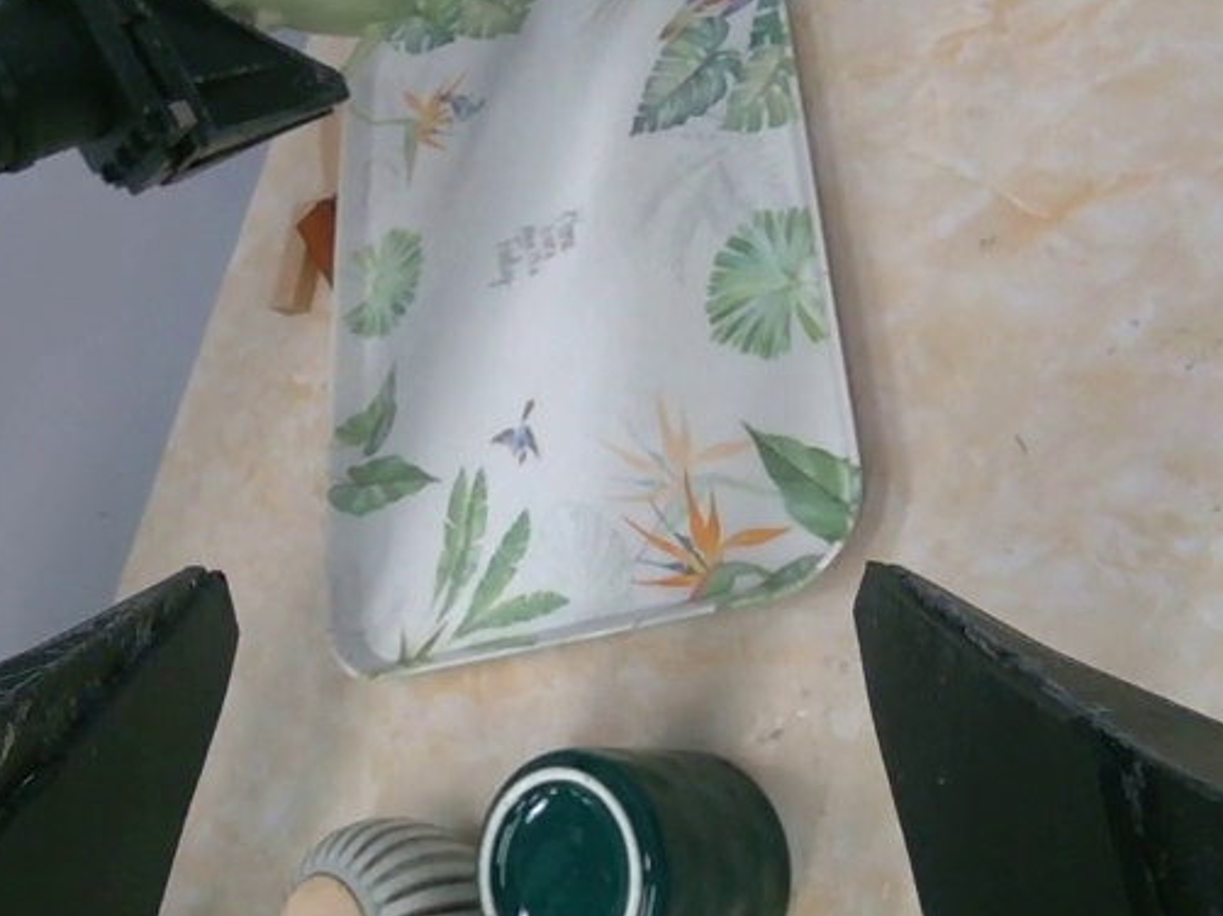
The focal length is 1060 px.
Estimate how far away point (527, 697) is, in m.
0.490
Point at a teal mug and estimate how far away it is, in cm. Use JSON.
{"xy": [632, 853], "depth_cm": 33.7}
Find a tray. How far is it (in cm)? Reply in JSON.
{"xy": [602, 476], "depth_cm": 49.1}
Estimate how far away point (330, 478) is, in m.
0.596
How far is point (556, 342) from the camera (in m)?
0.530
